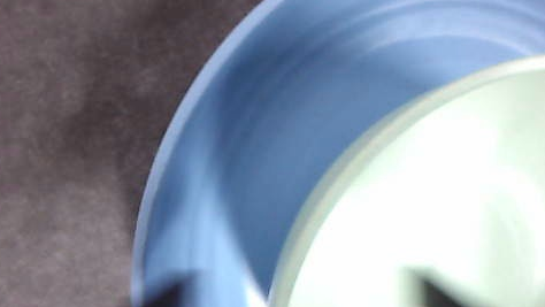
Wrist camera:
- the blue plate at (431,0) left or right of hand: right
- forward reach from fingertips to the blue plate (cm): 5.9
- Wrist image vertical direction from the tool axis for the blue plate: up
